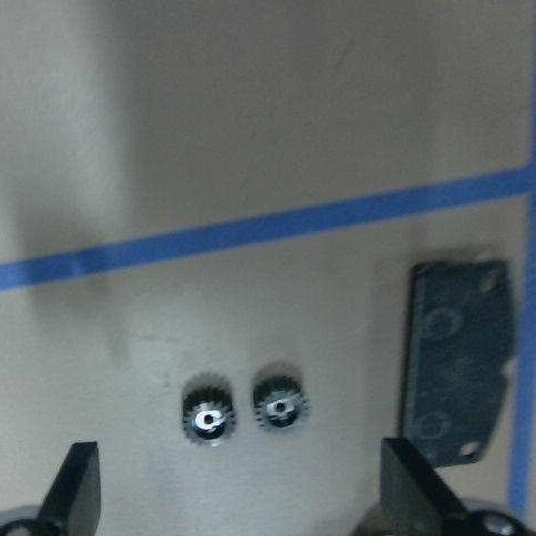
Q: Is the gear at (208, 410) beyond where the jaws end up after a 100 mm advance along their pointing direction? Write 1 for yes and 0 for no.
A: 0
